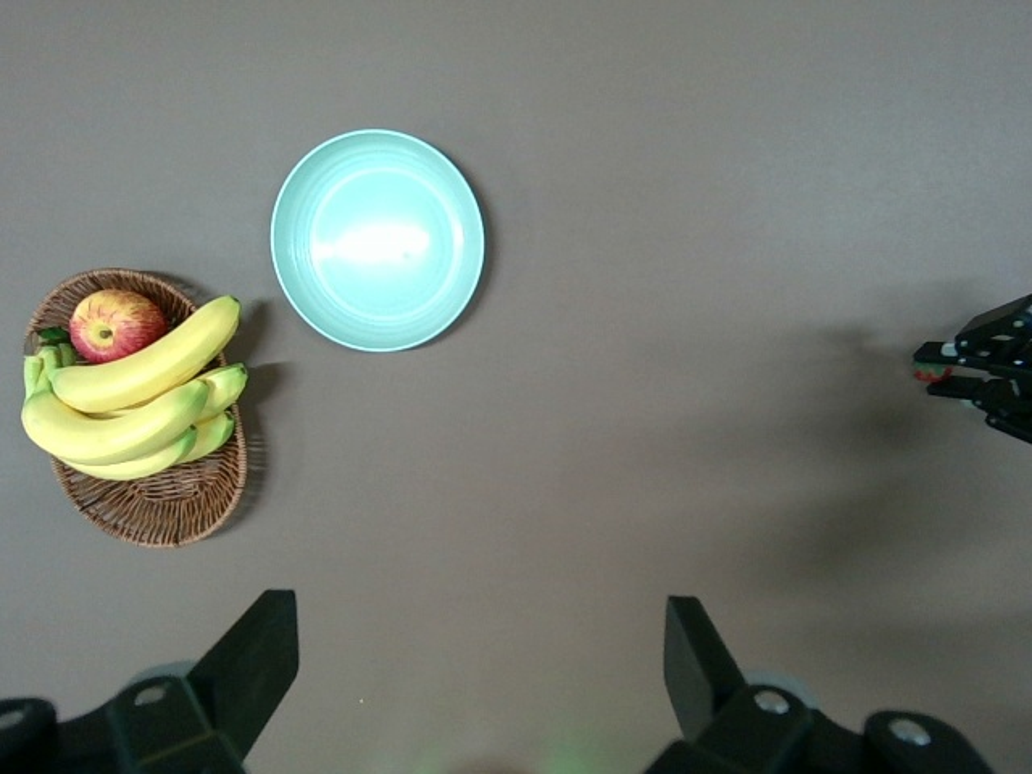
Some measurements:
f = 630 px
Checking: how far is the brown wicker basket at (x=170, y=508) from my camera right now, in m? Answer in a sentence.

From where the picture was taken, the brown wicker basket at (x=170, y=508) is about 0.645 metres away.

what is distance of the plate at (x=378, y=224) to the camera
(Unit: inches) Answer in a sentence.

In this image, the depth of the plate at (x=378, y=224) is roughly 23.0 inches.

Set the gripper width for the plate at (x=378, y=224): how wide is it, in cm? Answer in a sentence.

The width of the plate at (x=378, y=224) is 19.6 centimetres.

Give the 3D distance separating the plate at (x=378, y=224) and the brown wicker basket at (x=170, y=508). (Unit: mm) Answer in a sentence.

A string stretched from the plate at (x=378, y=224) to the brown wicker basket at (x=170, y=508) would measure 366 millimetres.

